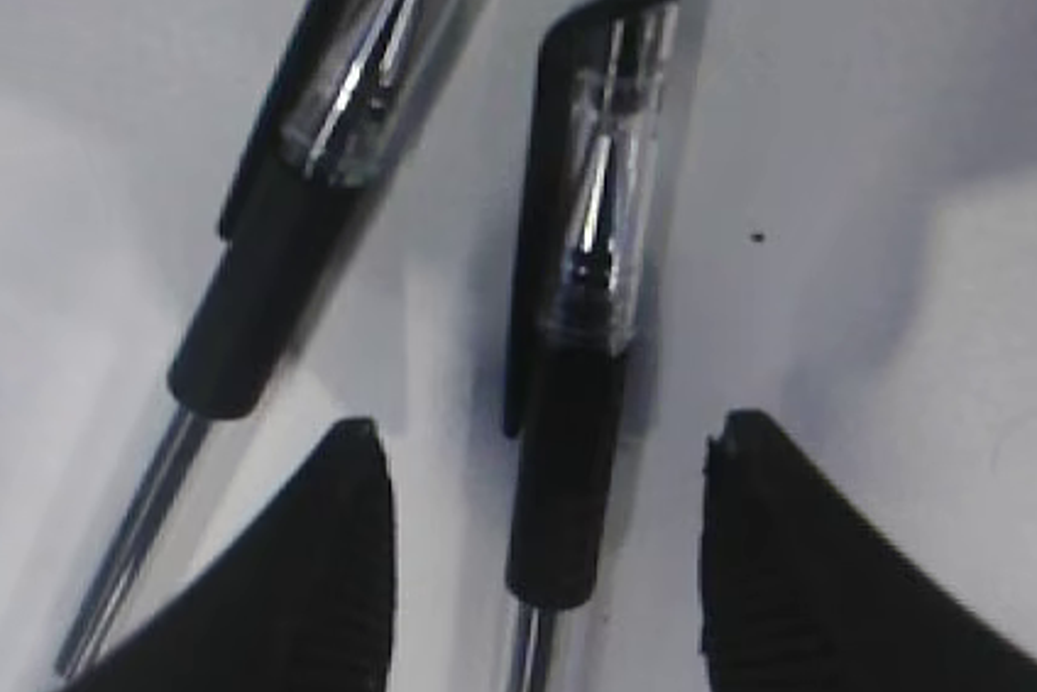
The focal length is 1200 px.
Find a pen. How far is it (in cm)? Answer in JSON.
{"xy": [607, 50], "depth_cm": 11.4}
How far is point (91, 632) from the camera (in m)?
0.148
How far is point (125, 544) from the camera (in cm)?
14.4
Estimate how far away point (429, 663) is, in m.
0.148
